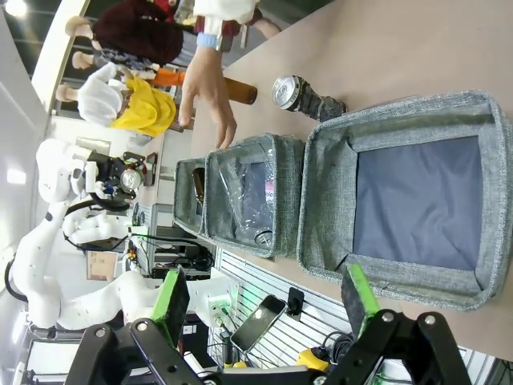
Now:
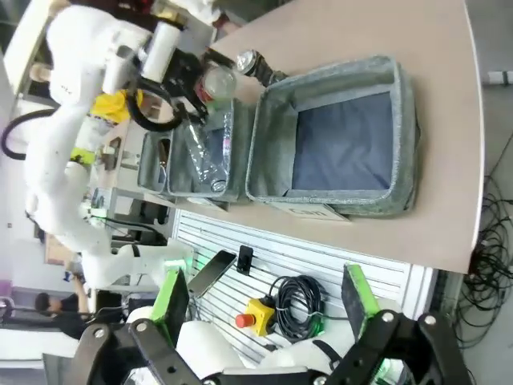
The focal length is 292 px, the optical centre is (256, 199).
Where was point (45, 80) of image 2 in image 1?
[71, 100]
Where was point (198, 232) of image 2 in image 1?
[243, 265]
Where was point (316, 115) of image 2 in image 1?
[381, 159]
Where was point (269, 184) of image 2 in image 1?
[325, 246]
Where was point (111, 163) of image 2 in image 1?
[149, 179]
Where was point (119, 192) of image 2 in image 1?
[160, 208]
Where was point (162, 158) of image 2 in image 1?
[198, 190]
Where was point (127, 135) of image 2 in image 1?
[164, 149]
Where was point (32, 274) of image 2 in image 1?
[76, 286]
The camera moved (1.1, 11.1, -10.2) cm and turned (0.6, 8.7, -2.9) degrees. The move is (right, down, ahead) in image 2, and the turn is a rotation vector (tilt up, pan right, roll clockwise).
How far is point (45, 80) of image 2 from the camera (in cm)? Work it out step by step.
Match in image 1: (71, 100)
Lens distortion: too large to triangulate
Depth by eye: about 178.4 cm
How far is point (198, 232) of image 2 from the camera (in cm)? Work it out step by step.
Match in image 1: (243, 265)
Lens distortion: small
Without the rotation = (243, 265) rotated by (-0.6, -8.7, 2.9) degrees = (194, 268)
Disparity in y = 268 - 232 = 36 px
Pixels from centre = 268 - 199 = 69 px
Depth = (focal length * move down - pixels from centre * move ahead) / disparity = (292 * 11.1 - 69 * (-10.2)) / 36 = (3241.2 - (-703.8)) / 36 = 3945 / 36 = 109.6 cm
